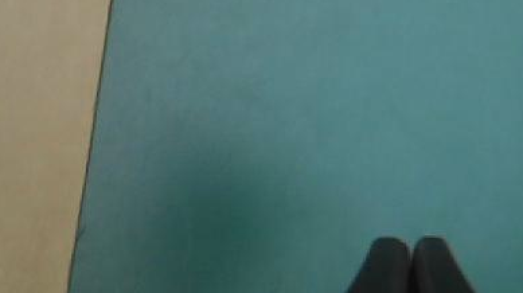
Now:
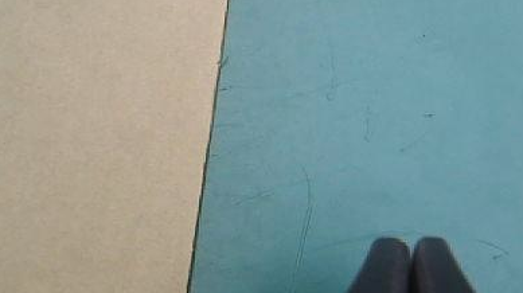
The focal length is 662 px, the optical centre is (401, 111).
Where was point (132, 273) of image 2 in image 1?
out of view
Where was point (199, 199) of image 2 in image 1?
out of view
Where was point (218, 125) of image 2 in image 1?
out of view
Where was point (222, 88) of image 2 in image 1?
[74, 286]
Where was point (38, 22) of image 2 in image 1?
out of view
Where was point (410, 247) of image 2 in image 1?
on the gripper
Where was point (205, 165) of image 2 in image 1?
out of view
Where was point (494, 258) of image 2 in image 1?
out of view
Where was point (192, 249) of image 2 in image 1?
out of view
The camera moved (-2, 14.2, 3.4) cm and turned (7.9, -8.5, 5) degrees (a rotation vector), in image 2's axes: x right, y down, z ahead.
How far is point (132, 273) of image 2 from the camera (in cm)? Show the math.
In image 1: out of view, so can't triangulate
Depth ≈ 24.9 cm
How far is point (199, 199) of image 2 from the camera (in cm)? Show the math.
In image 1: out of view, so can't triangulate
Depth ≈ 25.9 cm
